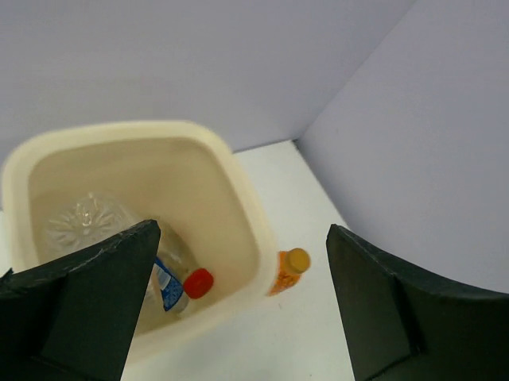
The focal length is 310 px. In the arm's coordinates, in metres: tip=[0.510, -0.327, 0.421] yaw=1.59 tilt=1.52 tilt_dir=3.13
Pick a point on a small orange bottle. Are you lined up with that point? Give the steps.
Small orange bottle: at (294, 261)
Going straight down, the gripper lands at: (133, 354)
Offset right in the picture: about 0.202 m
Offset up in the picture: about 0.131 m
Picture right, in the arm's axes = (cos(yaw), sin(yaw)) = (cos(1.59), sin(1.59)) = (-0.019, 1.000)
Picture up, in the arm's axes = (-sin(yaw), cos(yaw)) = (-1.000, -0.019)
Move = offset right * picture right + offset up * picture up = 0.202 * (-0.019, 1.000) + 0.131 * (-1.000, -0.019) = (-0.135, 0.200) m
Target = tip + move = (0.510, -0.327) + (-0.135, 0.200) = (0.375, -0.127) m
Length of the move = sqrt((-0.135)^2 + 0.200^2) = 0.241 m
Lined up (within 0.02 m)? 0.241 >= 0.02, so no
